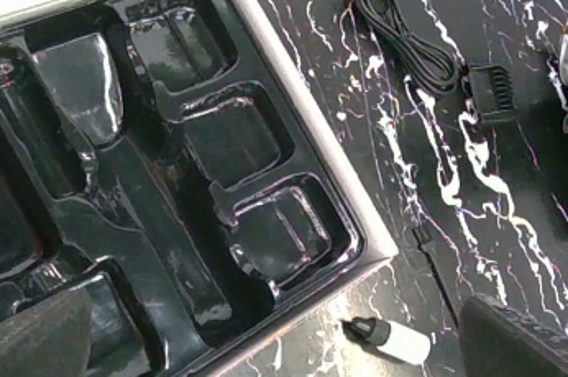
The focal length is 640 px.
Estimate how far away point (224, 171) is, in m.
0.351
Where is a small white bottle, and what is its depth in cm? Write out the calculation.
Location: (386, 338)
Opposite edges: (342, 324), (429, 353)
Span in pixels = sqrt((429 - 342)**2 + (353 - 324)**2) = 92 px
Real span ~ 6.0 cm
Distance from the camera = focal length * real span / span in pixels = 640 * 6.0 / 92 = 41.7 cm
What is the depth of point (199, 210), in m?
0.339
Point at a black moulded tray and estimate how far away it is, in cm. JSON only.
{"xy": [353, 254], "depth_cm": 36.2}
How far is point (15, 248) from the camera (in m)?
0.319
